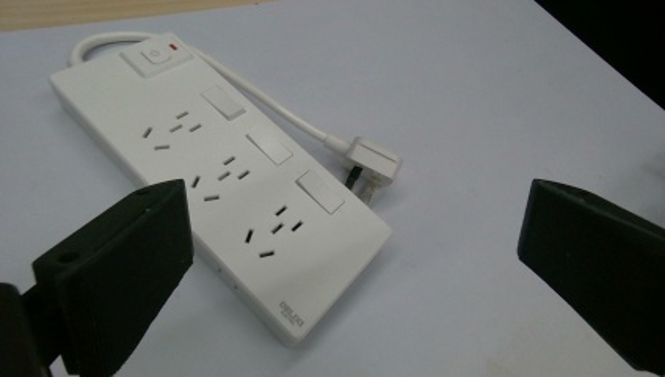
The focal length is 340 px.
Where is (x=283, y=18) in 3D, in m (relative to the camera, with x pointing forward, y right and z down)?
(0.324, -0.047, -0.163)

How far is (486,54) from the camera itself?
0.376 metres

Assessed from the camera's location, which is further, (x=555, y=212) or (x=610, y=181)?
(x=610, y=181)

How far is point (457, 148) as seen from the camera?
0.287 m

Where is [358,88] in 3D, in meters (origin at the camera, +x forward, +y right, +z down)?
(0.297, 0.022, -0.087)

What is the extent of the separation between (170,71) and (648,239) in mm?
250

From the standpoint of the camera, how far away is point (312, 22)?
33.1 centimetres

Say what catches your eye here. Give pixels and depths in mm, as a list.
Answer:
- white plug [372, 167]: 217 mm

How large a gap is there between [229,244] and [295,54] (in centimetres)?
19.4

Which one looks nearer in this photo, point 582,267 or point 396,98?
point 582,267

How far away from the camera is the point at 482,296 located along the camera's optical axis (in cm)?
22.3

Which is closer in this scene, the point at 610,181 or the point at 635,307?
the point at 635,307

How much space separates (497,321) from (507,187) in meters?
0.112

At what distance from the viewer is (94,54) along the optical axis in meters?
0.249

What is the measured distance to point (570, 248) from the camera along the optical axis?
77mm

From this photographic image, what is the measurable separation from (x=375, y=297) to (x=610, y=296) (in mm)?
147

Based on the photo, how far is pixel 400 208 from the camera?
0.794ft

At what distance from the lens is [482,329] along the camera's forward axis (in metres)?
0.212
